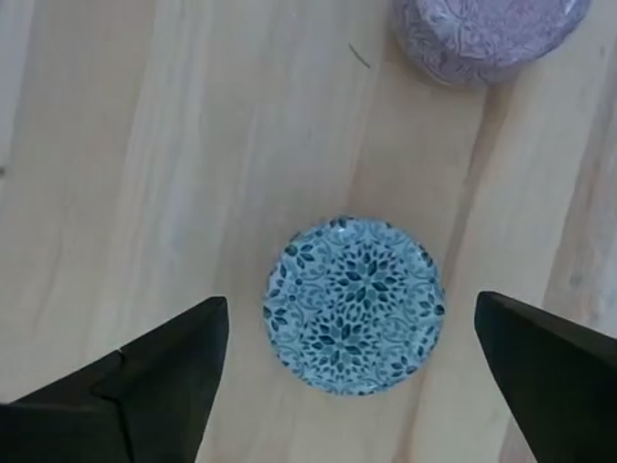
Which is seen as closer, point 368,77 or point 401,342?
point 401,342

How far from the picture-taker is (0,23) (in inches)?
6.52

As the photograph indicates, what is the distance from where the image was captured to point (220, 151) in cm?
17.3

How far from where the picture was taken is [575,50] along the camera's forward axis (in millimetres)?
174

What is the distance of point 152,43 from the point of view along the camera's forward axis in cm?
16.8

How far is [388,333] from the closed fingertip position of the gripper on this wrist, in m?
0.04

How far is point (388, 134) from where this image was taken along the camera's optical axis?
17.4cm

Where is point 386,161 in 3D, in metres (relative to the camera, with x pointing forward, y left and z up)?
(0.175, -0.033, 0.029)

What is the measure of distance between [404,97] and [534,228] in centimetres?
8.0

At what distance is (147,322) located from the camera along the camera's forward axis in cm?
17.6

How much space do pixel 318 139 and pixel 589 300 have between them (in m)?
0.14

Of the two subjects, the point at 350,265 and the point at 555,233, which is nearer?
the point at 350,265

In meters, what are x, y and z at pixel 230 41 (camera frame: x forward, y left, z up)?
(0.169, 0.032, 0.077)

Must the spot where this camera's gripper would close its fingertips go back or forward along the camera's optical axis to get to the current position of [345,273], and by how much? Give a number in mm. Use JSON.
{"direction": "forward", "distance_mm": 29}

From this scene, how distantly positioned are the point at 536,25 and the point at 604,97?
0.225 feet

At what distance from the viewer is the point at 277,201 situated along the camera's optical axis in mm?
175

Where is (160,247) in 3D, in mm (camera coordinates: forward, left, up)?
(174, 62, -7)

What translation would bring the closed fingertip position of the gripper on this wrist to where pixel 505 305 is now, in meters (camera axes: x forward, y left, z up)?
(-0.015, -0.034, 0.003)

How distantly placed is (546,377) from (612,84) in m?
0.16

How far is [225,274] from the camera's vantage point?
176mm

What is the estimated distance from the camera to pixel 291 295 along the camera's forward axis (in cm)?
13.8

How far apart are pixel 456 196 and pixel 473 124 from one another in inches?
1.22

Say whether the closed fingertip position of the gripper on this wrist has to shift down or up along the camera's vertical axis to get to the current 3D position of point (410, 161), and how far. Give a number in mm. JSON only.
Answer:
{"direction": "up", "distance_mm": 50}

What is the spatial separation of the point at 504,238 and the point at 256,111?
11.9 centimetres
